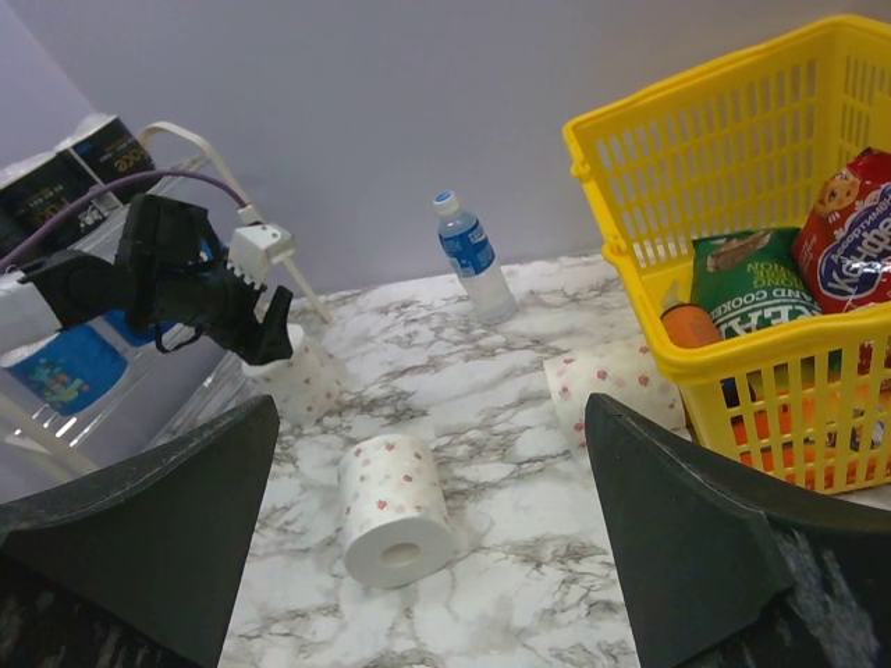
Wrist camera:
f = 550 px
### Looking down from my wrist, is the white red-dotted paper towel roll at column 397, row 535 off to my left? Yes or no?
yes

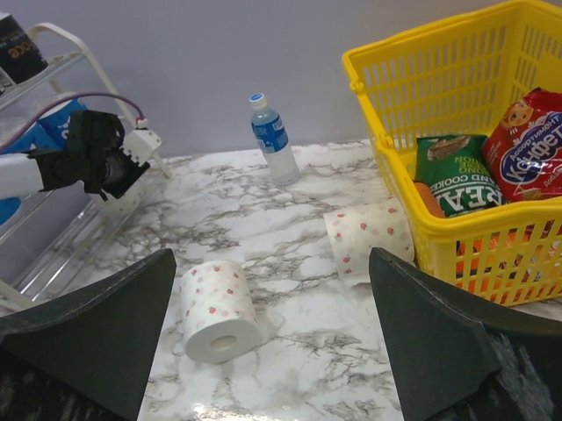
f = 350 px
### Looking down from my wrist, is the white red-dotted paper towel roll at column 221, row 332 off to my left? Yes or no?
yes

